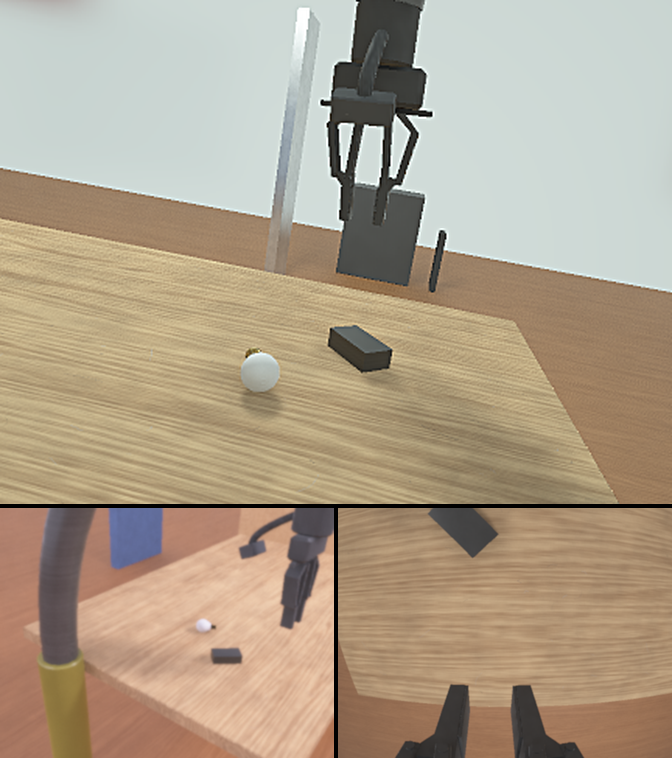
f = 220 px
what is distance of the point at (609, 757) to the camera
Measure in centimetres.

About 146.9 centimeters.

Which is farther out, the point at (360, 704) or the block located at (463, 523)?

The farther one is the point at (360, 704).

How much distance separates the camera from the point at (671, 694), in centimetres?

I'd say 120.3 centimeters.

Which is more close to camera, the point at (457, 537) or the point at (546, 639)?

The point at (457, 537) is in front.

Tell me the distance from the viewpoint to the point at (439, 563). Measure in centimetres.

20.8 centimeters from the camera.

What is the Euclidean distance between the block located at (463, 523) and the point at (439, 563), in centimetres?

About 5.2 centimeters.

